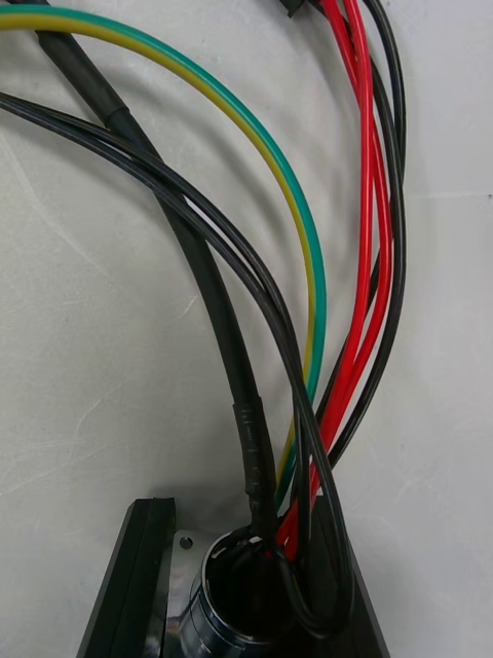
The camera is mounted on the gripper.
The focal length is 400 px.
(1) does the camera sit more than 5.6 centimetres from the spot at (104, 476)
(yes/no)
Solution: Yes.
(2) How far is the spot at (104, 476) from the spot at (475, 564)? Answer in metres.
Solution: Roughly 0.108 metres.
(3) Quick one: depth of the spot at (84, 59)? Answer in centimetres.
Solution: Roughly 8.1 centimetres.
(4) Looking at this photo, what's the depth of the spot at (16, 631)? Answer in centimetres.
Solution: Roughly 10.4 centimetres.
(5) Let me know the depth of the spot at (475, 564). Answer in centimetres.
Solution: Roughly 11.6 centimetres.
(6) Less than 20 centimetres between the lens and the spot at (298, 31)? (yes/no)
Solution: Yes.
